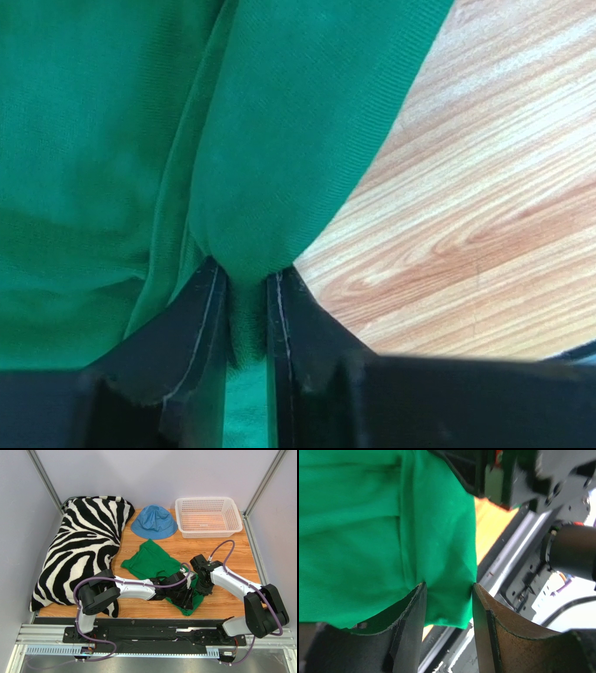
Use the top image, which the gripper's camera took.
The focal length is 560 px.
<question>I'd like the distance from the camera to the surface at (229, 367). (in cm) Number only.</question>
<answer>14.5</answer>
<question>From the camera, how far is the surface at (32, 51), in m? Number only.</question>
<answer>0.124</answer>
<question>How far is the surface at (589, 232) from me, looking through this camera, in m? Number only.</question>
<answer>0.190</answer>
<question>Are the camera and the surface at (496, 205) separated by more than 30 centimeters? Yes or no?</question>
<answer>No</answer>
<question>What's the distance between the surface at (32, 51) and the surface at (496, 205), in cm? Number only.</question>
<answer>13.7</answer>
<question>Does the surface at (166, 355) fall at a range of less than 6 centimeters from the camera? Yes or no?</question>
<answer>No</answer>
